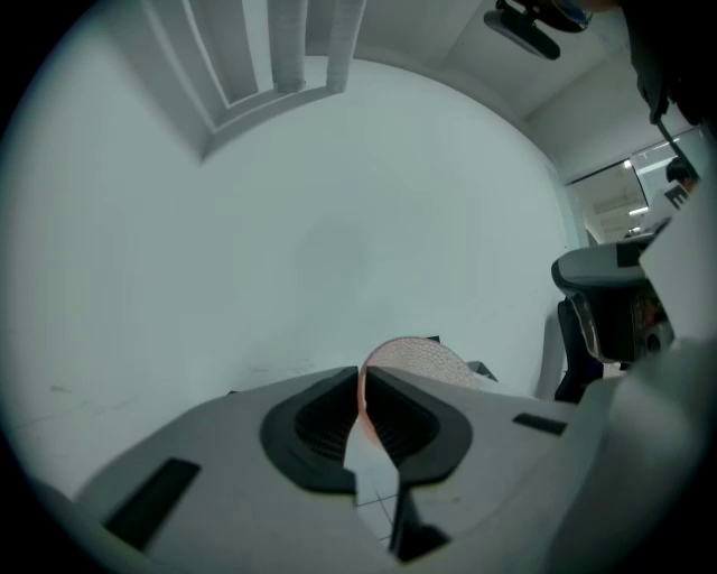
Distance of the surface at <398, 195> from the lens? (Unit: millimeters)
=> 501 millimeters
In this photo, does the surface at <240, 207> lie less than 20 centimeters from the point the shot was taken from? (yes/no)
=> no
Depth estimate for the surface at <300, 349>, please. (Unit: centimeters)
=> 40 centimeters
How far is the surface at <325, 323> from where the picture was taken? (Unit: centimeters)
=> 43 centimeters
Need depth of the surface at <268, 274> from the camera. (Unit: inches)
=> 16 inches
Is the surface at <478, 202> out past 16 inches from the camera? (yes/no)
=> yes
